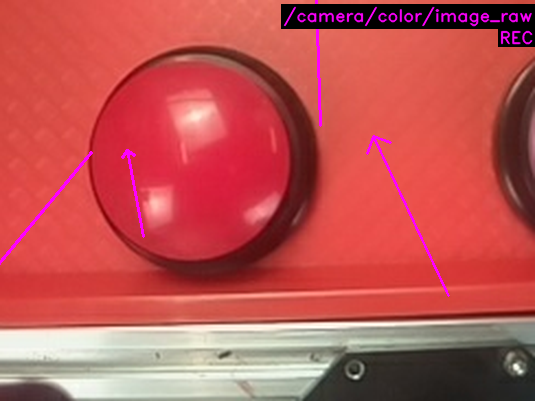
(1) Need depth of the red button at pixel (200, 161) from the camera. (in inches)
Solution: Seen from the camera, the red button at pixel (200, 161) lies at a depth of 9.9 inches.
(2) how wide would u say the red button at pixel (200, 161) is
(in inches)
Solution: A gripper closing on the red button at pixel (200, 161) needs an opening of about 3.2 inches.
